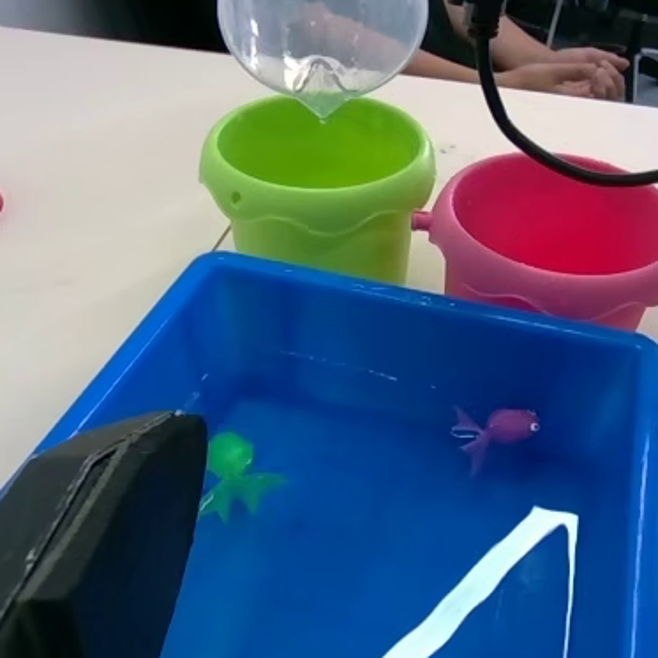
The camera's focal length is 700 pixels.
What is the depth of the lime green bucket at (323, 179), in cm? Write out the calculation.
Physical size ≈ 10.8 cm
Edges: (202, 155), (425, 200)
Size in the image = √((425 − 202)² + (200 − 155)²) = 227 px
Distance from the camera = focal length × physical size ÷ size in the image = 700 × 10.8 ÷ 227 = 33.3 cm
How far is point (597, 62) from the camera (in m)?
0.898
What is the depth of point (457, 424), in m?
0.326
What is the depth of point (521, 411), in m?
0.312
